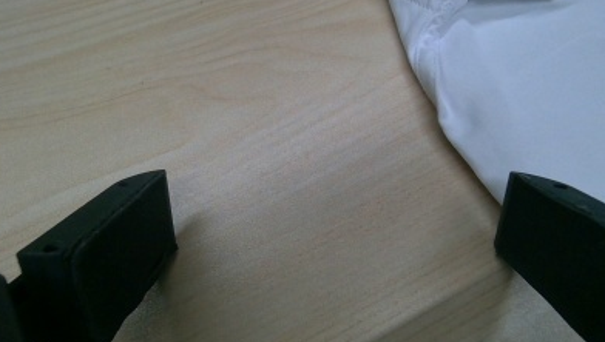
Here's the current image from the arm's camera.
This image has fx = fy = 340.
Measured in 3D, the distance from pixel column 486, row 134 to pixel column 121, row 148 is 122 millimetres.
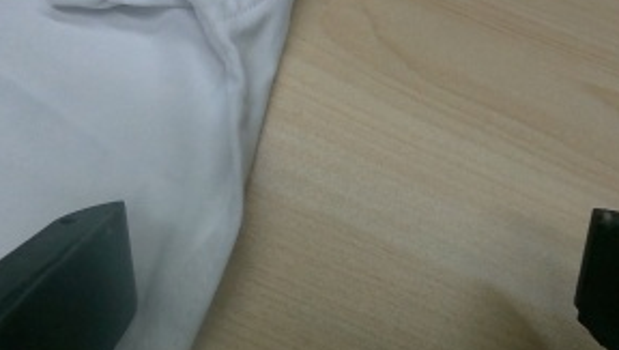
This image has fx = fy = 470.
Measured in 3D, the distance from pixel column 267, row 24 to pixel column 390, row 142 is 44 millimetres.
